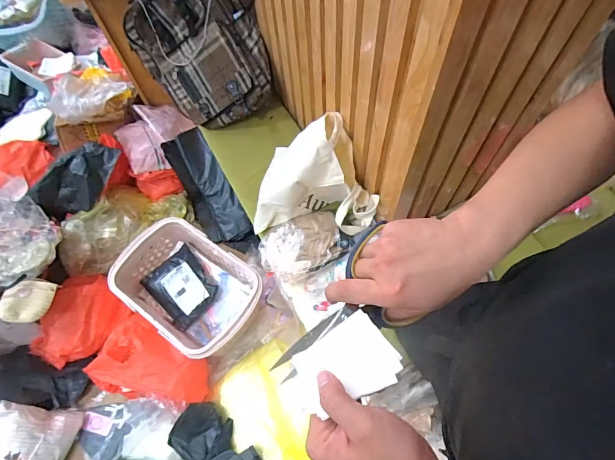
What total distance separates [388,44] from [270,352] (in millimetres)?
876

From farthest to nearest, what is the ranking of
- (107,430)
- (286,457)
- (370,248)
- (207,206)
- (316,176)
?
(207,206) → (107,430) → (286,457) → (316,176) → (370,248)

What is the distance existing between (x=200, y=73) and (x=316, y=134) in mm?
496

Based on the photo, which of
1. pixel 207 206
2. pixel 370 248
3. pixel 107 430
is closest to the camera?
pixel 370 248

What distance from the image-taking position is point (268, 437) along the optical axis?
1007 millimetres

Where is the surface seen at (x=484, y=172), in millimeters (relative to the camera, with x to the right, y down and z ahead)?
(456, -147, 941)

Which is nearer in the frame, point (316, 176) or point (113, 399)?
point (316, 176)

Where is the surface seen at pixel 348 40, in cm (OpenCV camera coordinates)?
(8.1, -36.9, 71.3)

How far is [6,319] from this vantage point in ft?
3.30

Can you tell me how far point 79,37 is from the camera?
1814 millimetres

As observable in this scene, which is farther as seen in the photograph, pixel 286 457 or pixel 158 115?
pixel 158 115

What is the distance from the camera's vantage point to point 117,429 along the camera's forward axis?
109.8 cm

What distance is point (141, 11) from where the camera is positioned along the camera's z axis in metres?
1.02

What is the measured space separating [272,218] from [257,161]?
0.868 feet

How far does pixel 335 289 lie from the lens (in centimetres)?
34.6

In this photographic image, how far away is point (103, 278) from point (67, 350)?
247 mm

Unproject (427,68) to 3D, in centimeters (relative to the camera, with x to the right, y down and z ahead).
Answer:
(17.1, -23.2, 52.4)

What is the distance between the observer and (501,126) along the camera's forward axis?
0.79 m

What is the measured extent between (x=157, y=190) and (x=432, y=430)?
45.29 inches

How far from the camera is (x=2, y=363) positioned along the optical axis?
1.15 metres

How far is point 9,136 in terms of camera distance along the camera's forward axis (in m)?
1.46

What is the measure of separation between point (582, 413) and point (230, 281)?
101.3cm

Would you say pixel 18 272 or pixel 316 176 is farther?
pixel 18 272
